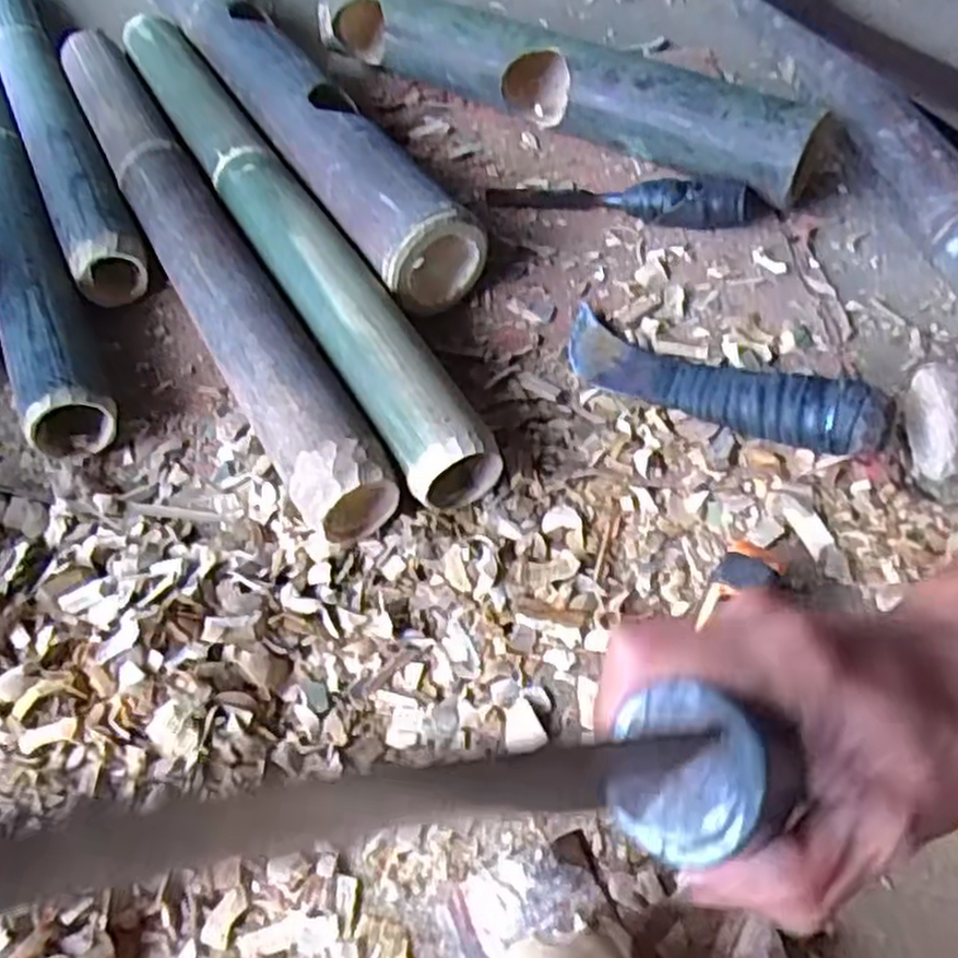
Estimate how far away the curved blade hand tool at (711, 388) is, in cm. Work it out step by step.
Edge pixels: (568, 344), (891, 434)
Real size across the line of sight ≈ 21.6 cm
Size in pixels = √((891 − 568)² + (434 − 344)²) = 335 px
Focal length ≈ 850 px
Distance from the camera = focal length × real size / size in pixels = 850 × 21.6 / 335 = 54.8 cm
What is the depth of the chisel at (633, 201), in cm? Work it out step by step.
Edge pixels: (487, 203), (769, 205)
Real size across the line of sight ≈ 22.1 cm
Size in pixels = √((769 − 487)² + (205 − 203)²) = 282 px
Distance from the camera = focal length × real size / size in pixels = 850 × 22.1 / 282 = 66.6 cm
